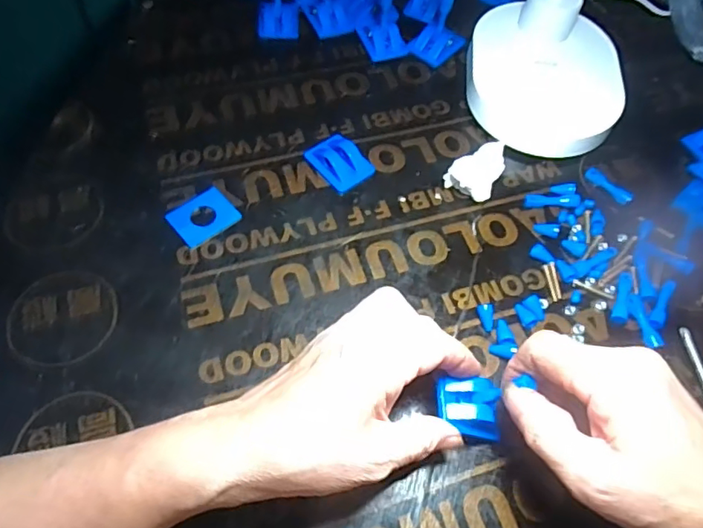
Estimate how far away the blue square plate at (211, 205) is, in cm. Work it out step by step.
Edges: (177, 233), (229, 201)
Real span ~ 4.2 cm
Span in the image = sqrt((229 - 177)**2 + (233 - 201)**2) = 61 px
Focal length ~ 540 px
Depth = focal length * real span / span in the image = 540 * 4.2 / 61 = 37.2 cm
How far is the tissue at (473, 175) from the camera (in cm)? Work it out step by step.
Edges: (502, 143), (473, 201)
Real span ~ 4.6 cm
Span in the image = sqrt((502 - 473)**2 + (201 - 143)**2) = 65 px
Depth = focal length * real span / span in the image = 540 * 4.6 / 65 = 38.2 cm
